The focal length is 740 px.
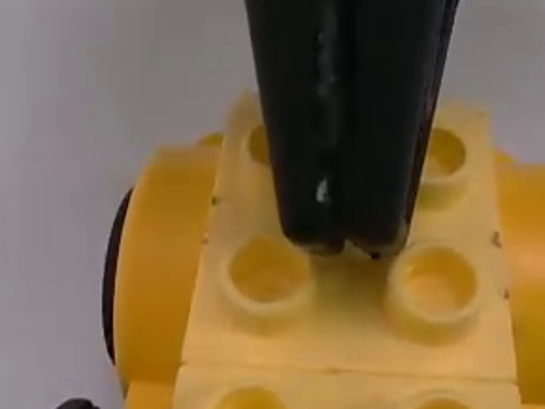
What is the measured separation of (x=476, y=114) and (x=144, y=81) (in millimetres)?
84

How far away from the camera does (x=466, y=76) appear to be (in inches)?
5.80

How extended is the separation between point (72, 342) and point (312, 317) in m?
0.059

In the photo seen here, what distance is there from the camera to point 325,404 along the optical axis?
2.54 inches

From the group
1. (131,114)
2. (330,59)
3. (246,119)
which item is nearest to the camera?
(330,59)

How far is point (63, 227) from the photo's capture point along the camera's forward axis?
12.9 centimetres

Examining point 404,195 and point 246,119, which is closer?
point 404,195

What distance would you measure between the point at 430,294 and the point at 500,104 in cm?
8.3

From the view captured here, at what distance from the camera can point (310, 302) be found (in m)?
0.070

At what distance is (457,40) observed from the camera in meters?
0.154

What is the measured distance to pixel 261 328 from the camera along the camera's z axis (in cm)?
6.8

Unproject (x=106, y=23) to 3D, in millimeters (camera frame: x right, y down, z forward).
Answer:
(-35, -39, 160)

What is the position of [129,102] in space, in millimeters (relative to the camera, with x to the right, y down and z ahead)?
(-28, -20, 145)

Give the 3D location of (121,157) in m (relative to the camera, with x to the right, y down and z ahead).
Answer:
(-0.027, -0.009, 0.137)

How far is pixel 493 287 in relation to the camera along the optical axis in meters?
0.070

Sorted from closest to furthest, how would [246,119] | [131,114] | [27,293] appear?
[246,119]
[27,293]
[131,114]

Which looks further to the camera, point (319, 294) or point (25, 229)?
point (25, 229)

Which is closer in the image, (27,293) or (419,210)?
(419,210)

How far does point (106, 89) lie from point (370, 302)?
0.094 metres

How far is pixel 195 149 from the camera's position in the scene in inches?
3.73

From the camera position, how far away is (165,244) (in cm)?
8.4
